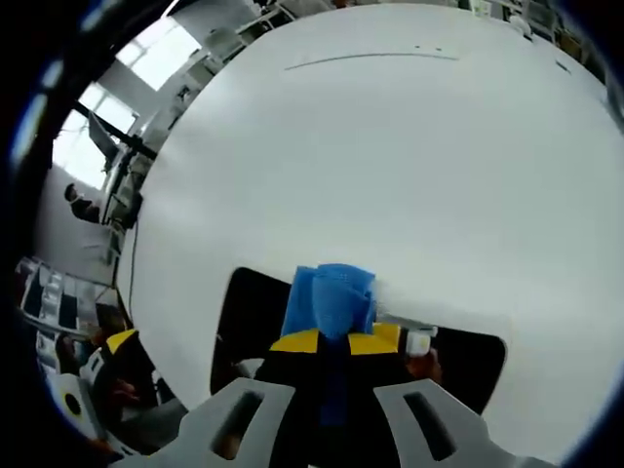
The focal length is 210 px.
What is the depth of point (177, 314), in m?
0.204
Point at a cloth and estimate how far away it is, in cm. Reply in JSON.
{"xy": [330, 299], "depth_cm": 10.7}
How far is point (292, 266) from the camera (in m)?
0.162
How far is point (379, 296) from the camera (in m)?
0.132
